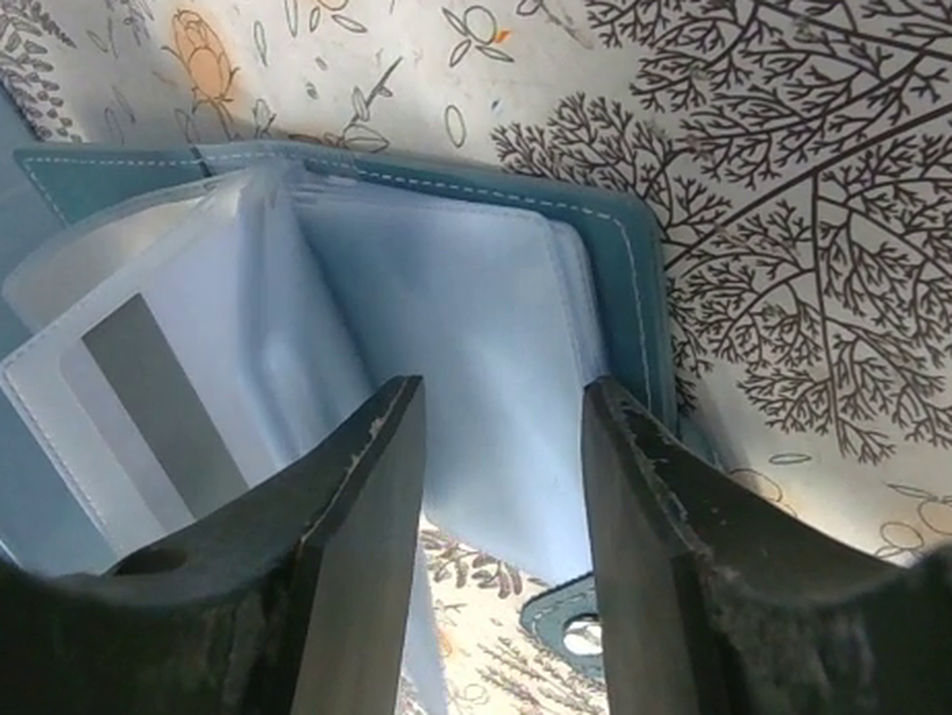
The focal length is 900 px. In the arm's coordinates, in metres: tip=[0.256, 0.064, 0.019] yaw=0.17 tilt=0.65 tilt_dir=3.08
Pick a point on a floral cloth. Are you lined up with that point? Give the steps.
Floral cloth: at (938, 21)
Spot straight below the gripper: (520, 371)
Gap right in the picture ≈ 0.045 m
Gap up in the picture ≈ 0.072 m
Picture right, in the arm's axes = (cos(yaw), sin(yaw)) = (cos(0.17), sin(0.17)) = (0.986, 0.169)
Picture up, in the arm's axes = (-sin(yaw), cos(yaw)) = (-0.169, 0.986)
Move = gap right * picture right + gap up * picture up = 0.045 * (0.986, 0.169) + 0.072 * (-0.169, 0.986) = (0.032, 0.079) m
Target = tip + move = (0.256, 0.064) + (0.032, 0.079) = (0.288, 0.143) m
Distance to move = sqrt(0.032^2 + 0.079^2) = 0.085 m
Lined up (within 0.02 m)? 0.085 >= 0.02, so no
